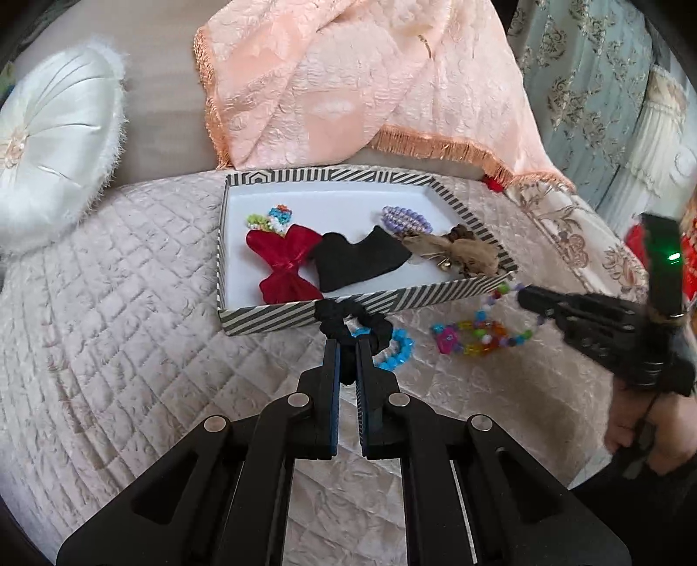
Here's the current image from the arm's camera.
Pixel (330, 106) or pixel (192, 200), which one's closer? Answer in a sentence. I'd say pixel (192, 200).
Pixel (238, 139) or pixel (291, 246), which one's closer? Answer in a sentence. I'd say pixel (291, 246).
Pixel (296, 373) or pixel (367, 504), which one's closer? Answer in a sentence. I'd say pixel (367, 504).
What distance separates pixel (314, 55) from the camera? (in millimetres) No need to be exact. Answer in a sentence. That's 333 mm.
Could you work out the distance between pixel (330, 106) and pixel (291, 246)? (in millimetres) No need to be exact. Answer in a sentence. The distance is about 297 mm.
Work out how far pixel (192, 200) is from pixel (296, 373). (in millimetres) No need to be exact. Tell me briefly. 295 mm
